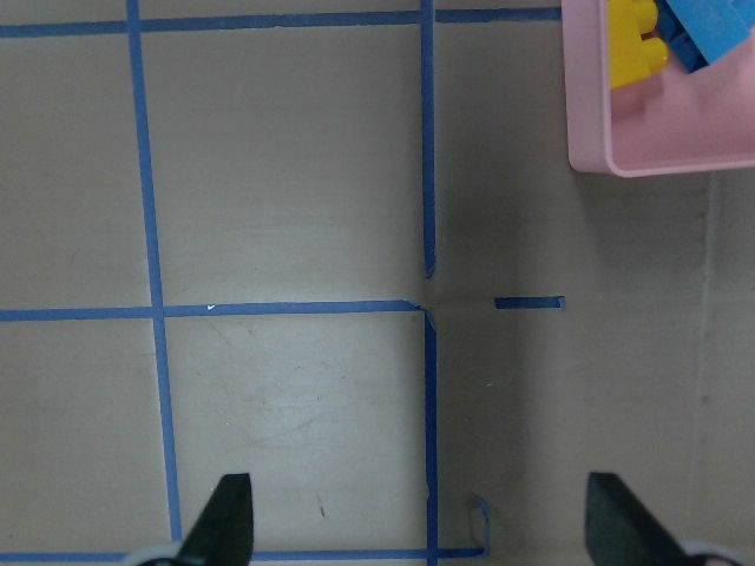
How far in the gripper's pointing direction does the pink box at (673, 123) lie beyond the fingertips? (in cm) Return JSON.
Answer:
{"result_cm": 31.5}
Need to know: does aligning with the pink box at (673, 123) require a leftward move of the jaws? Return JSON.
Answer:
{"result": false}
